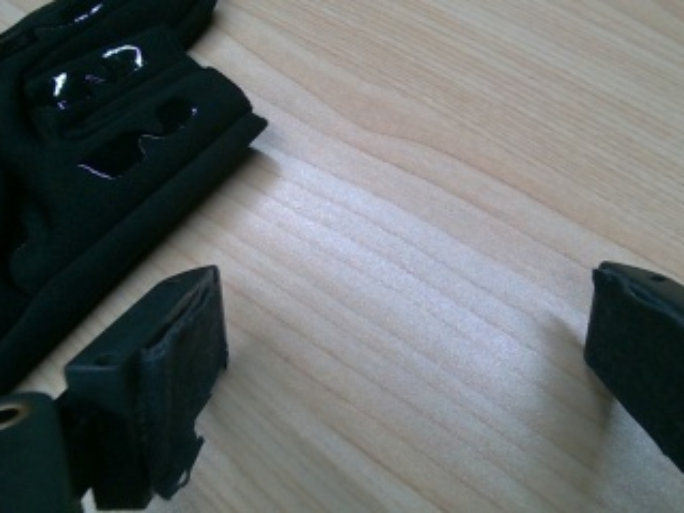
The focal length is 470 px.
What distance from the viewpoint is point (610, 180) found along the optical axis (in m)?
0.125

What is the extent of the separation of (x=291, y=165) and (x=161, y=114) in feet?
0.117

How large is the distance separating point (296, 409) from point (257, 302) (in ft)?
0.087

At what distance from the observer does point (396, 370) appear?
0.102m

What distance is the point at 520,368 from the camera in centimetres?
10.1

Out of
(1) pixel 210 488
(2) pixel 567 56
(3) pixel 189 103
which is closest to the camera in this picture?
(1) pixel 210 488

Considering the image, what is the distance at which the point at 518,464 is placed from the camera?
92 millimetres

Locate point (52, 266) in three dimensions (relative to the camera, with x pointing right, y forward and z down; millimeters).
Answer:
(-66, 108, 2)

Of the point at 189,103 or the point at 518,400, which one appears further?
the point at 189,103

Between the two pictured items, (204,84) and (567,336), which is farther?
(204,84)

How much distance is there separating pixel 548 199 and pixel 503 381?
0.171 feet

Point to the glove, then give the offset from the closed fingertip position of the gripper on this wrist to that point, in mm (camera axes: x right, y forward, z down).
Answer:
(43, 150), offset (-87, 5, -32)

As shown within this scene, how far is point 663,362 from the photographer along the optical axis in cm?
6.6

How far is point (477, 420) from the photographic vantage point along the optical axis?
96 mm

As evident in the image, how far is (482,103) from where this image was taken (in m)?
0.140

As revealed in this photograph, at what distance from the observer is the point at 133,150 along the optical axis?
0.117 m

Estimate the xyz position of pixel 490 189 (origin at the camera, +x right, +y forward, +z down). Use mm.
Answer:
(41, 124, -18)

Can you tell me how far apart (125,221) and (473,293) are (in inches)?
3.35
